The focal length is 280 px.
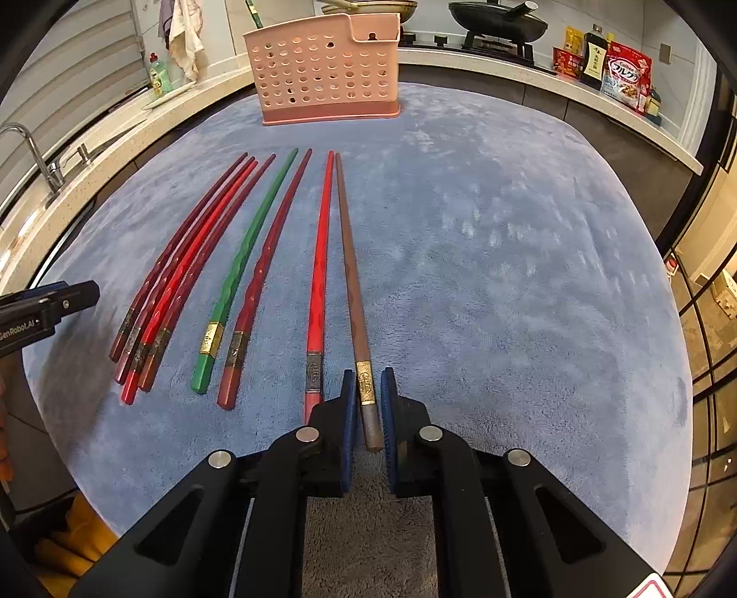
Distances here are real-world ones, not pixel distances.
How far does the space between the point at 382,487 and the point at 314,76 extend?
38.7 centimetres

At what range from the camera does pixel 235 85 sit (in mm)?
473

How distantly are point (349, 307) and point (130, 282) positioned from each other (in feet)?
0.609

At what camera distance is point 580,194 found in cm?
20.4

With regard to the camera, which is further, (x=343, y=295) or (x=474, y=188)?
(x=474, y=188)

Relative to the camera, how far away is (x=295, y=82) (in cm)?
25.8

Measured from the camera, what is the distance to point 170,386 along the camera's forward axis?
0.411 feet

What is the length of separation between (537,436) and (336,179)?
222mm

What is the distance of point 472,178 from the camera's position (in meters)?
0.210

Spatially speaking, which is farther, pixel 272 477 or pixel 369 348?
pixel 369 348

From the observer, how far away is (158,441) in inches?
4.27

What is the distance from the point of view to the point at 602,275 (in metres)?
0.152

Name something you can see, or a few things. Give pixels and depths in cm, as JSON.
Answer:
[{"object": "pink perforated utensil basket", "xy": [324, 69], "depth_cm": 24.2}]

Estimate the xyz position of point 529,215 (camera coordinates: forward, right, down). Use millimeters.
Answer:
(184, 120, -71)

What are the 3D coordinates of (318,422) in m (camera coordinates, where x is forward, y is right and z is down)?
(0.086, -0.017, 0.037)

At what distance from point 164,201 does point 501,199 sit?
1.056 ft

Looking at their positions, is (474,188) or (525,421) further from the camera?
(474,188)

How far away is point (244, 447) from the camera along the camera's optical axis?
0.362 ft
